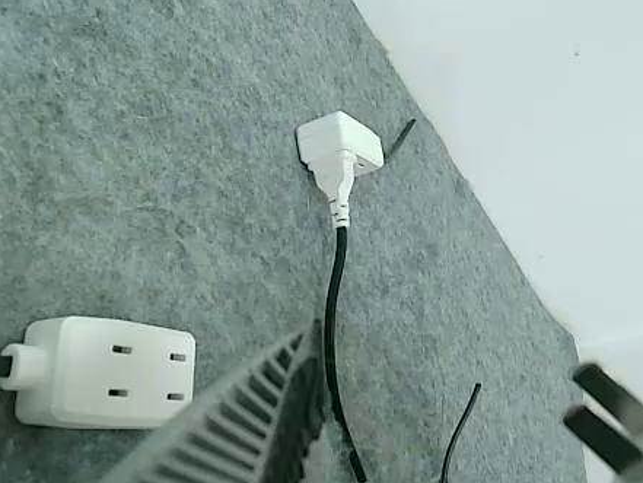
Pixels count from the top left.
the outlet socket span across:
1.1 in
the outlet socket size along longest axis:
2.1 in
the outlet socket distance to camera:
7.1 in
